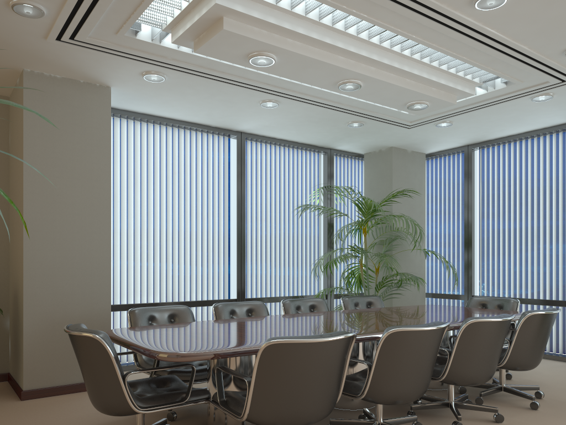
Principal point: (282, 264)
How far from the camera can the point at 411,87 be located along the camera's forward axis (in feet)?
14.8

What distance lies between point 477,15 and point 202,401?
10.9 feet

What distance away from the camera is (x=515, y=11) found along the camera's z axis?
3.46 m

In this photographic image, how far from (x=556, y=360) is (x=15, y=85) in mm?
7070

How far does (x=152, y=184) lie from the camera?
6004 mm

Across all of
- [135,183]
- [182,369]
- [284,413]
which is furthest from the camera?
[135,183]

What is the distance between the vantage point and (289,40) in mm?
3670

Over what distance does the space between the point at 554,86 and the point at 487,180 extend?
8.03 ft

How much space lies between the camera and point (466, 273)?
289 inches

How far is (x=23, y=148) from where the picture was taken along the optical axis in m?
4.48

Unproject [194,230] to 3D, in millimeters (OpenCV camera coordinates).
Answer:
(-1145, -440, 6331)

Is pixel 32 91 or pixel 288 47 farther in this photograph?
pixel 32 91

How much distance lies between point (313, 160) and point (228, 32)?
4.20 meters

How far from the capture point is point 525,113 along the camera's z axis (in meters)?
5.81

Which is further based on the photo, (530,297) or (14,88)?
(530,297)

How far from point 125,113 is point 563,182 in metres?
5.60

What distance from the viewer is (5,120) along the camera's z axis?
520cm

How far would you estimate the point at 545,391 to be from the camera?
478 cm

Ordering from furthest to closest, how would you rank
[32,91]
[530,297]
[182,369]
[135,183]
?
[530,297] → [135,183] → [32,91] → [182,369]

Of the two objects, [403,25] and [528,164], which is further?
[528,164]

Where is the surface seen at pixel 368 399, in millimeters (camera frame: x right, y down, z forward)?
(559, 881, 3189)

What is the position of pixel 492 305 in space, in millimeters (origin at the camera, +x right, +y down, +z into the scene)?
(2457, 484, 5709)

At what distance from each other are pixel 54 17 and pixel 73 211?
69.8 inches
